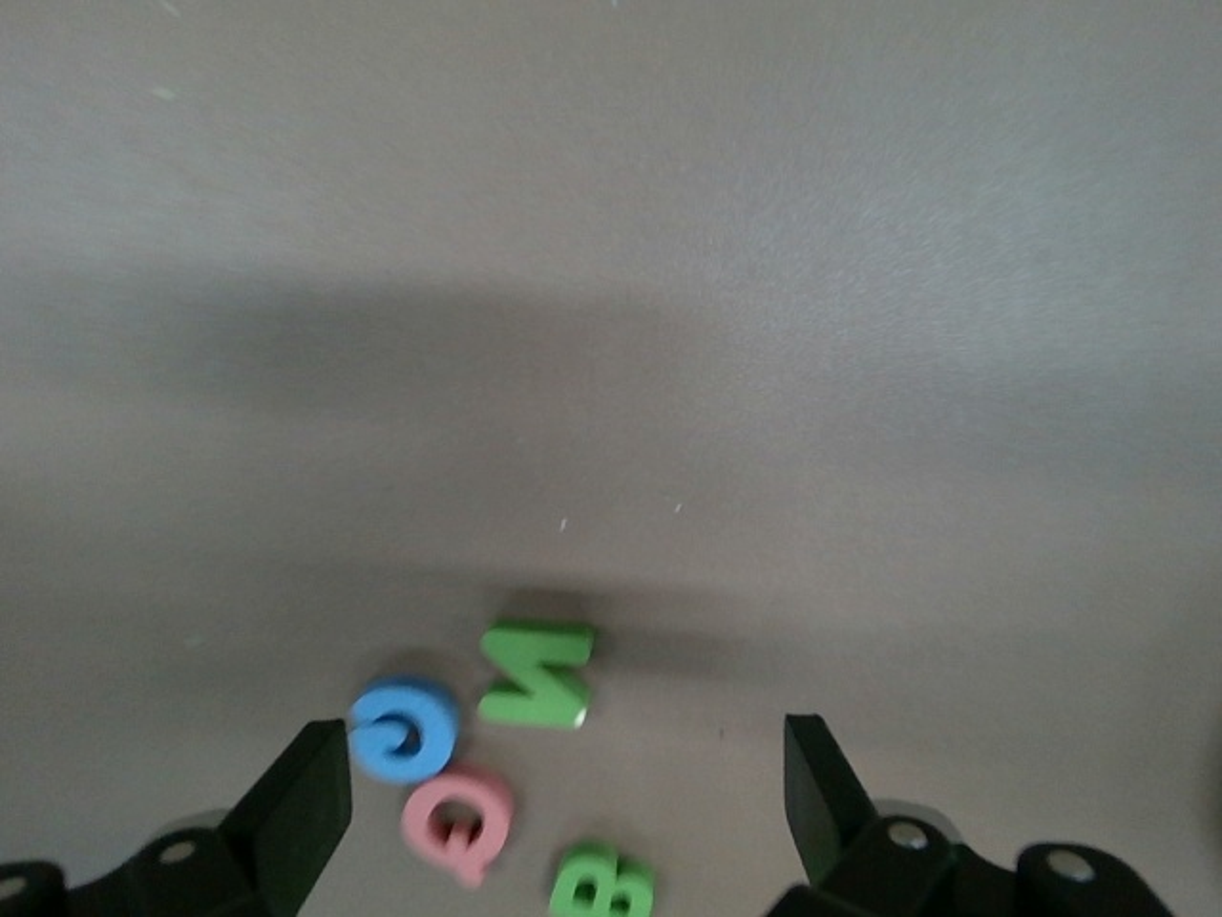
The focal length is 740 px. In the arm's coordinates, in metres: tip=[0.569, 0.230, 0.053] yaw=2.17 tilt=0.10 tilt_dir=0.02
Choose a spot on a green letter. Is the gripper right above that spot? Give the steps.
Green letter: at (531, 650)
Going straight down, the gripper lands at: (585, 634)
Offset right in the image ≈ -0.016 m
Offset up in the image ≈ -0.005 m
Image right, in the arm's axes = (cos(yaw), sin(yaw)) = (cos(2.17), sin(2.17)) = (-0.564, 0.826)
Image up, in the arm's axes = (-sin(yaw), cos(yaw)) = (-0.826, -0.564)
Move = offset right × image right + offset up × image up = -0.016 × (-0.564, 0.826) + (-0.005) × (-0.826, -0.564) = (0.013, -0.010) m
Target = tip + move = (0.569, 0.230) + (0.013, -0.010) = (0.582, 0.220) m
Distance to move = √(0.013² + (-0.010)²) = 0.016 m
Lined up (within 0.02 m)? 0.016 < 0.02, so yes
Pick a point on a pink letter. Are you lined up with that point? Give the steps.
Pink letter: at (461, 849)
Going straight down, the gripper lands at: (585, 634)
Offset right in the image ≈ -0.040 m
Offset up in the image ≈ -0.072 m
Image right, in the arm's axes = (cos(yaw), sin(yaw)) = (cos(2.17), sin(2.17)) = (-0.564, 0.826)
Image up, in the arm's axes = (-sin(yaw), cos(yaw)) = (-0.826, -0.564)
Move = offset right × image right + offset up × image up = -0.040 × (-0.564, 0.826) + (-0.072) × (-0.826, -0.564) = (0.082, 0.008) m
Target = tip + move = (0.569, 0.230) + (0.082, 0.008) = (0.651, 0.238) m
Distance to move = √(0.082² + 0.008²) = 0.082 m
Lined up (within 0.02 m)? 0.082 ≥ 0.02, so no
